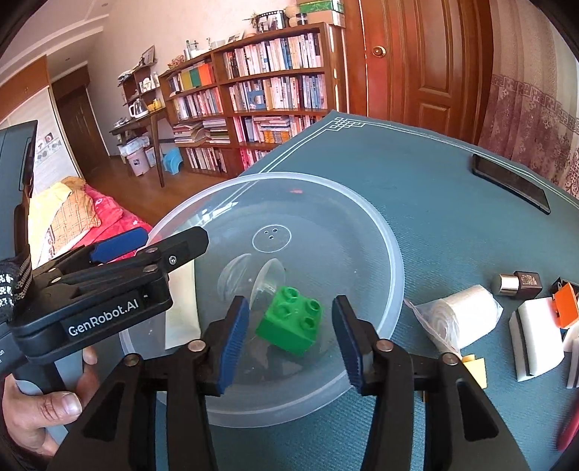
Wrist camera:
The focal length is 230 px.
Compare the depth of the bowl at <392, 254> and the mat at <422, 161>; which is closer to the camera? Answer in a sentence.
The bowl is closer.

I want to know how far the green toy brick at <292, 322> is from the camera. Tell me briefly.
105 mm.

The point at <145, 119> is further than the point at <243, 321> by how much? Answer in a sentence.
That's about 1507 mm.

